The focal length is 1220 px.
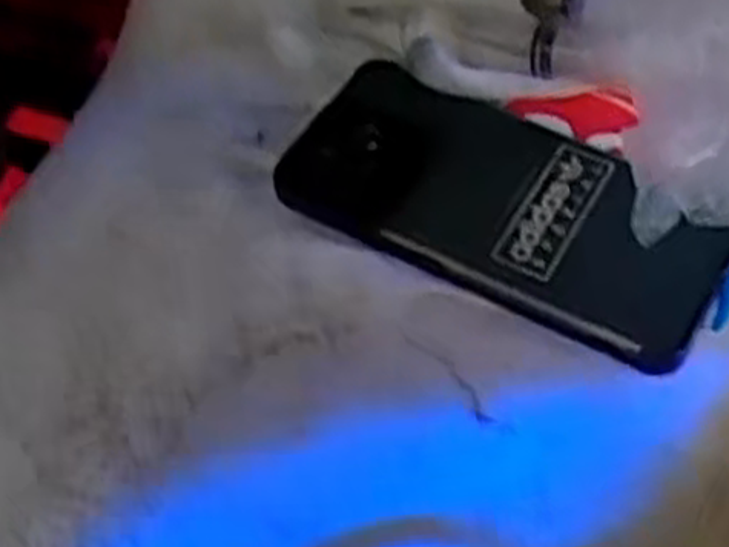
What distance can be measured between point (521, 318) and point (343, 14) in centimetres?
16.1

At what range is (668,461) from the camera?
1.288ft

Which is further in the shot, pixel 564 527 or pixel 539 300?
pixel 539 300

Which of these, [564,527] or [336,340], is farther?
[336,340]

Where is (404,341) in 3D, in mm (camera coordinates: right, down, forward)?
(14, 24, 430)

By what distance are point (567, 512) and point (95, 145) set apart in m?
0.220

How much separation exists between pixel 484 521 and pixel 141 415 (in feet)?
0.389

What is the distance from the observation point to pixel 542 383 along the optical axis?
418 mm

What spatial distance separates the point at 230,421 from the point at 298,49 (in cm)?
16.8

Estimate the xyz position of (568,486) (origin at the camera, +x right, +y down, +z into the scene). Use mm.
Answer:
(66, 68, 388)

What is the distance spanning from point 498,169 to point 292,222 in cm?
8.1

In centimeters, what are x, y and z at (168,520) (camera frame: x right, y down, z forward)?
(-6.2, 7.8, 38.9)

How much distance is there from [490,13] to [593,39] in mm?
49

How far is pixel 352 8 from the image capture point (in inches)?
19.96

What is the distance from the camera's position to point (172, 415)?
41.1 cm

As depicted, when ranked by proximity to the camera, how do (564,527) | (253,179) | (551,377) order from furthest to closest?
(253,179)
(551,377)
(564,527)

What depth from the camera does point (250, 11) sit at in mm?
496

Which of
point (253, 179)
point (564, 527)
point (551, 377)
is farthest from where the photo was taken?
point (253, 179)

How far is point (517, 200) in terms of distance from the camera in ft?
1.479

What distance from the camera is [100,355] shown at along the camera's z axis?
41.7 centimetres

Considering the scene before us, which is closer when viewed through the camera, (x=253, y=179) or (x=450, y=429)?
(x=450, y=429)

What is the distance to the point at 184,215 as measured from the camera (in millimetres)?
454

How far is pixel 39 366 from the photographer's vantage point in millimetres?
413
